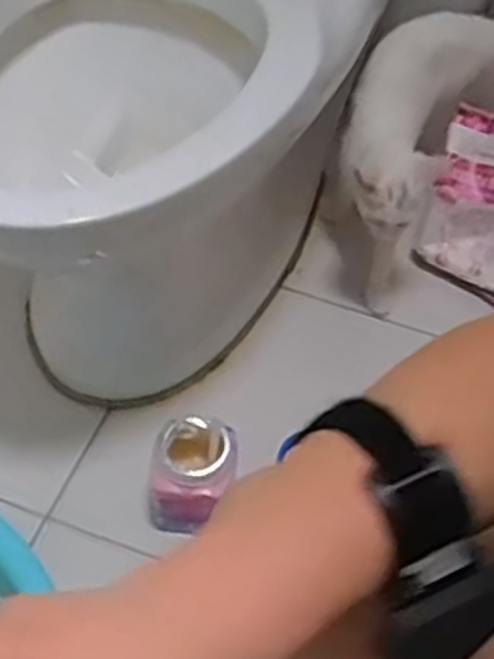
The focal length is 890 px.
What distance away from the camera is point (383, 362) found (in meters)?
1.049

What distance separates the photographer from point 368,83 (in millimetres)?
982

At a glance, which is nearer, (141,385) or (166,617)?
(166,617)

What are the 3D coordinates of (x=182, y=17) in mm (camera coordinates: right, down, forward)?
(-62, -300, 883)

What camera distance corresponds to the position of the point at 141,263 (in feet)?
2.676

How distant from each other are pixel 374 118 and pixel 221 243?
26.7cm

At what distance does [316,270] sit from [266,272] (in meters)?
0.106

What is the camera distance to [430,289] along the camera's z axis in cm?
105.6

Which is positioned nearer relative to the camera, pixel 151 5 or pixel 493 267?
pixel 151 5

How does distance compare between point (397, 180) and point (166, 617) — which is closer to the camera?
point (166, 617)

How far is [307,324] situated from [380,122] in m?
0.243

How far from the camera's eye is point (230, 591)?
0.321 metres

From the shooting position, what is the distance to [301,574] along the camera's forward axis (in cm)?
32.3

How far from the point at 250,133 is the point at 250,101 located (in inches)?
1.31

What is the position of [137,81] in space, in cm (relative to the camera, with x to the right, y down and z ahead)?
(-11.1, -25.2, 93.4)

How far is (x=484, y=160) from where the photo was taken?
3.368 feet

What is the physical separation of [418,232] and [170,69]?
35.0cm

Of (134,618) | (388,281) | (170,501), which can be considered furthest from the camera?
(388,281)

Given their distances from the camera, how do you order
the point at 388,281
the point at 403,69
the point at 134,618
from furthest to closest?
1. the point at 388,281
2. the point at 403,69
3. the point at 134,618

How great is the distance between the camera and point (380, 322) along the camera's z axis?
1.045 metres

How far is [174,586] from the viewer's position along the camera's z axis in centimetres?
32.4

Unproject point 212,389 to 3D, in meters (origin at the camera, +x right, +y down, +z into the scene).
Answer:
(-0.039, 0.069, 1.018)

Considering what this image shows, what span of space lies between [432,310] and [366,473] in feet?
2.409
